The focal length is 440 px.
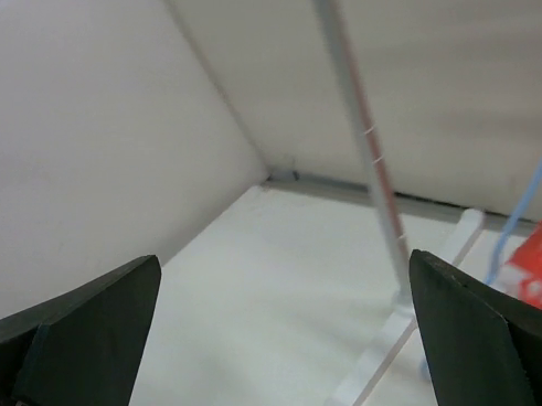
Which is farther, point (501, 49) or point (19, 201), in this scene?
point (19, 201)

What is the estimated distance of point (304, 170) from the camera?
99.7 centimetres

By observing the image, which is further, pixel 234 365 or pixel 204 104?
pixel 204 104

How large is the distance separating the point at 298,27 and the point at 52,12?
17.05 inches

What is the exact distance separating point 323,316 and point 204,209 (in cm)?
48.0

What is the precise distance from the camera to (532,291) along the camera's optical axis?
0.842ft

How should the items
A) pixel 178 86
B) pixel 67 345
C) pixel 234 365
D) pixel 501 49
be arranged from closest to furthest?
pixel 67 345
pixel 501 49
pixel 234 365
pixel 178 86

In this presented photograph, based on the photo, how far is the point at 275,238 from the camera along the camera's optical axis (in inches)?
33.51

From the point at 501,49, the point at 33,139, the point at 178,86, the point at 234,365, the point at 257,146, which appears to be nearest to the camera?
the point at 501,49

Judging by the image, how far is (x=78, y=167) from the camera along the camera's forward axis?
33.76 inches

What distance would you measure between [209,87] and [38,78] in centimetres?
33.2

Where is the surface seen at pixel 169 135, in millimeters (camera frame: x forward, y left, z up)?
(945, 215, 144)

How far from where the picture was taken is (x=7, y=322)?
0.307ft

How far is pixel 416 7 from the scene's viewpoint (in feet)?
1.81

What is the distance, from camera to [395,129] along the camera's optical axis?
0.71 metres

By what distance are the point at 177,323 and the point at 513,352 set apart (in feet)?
2.46

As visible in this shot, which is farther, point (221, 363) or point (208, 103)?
point (208, 103)

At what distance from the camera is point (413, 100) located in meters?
0.65

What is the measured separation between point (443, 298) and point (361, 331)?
50.3cm

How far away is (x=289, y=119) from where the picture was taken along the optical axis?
2.955ft

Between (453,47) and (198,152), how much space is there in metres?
0.60

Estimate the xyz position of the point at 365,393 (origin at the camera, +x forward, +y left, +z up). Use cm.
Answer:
(50.2, -11.1, -22.3)

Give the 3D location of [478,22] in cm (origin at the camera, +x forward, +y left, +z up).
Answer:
(50.9, -25.0, 21.8)
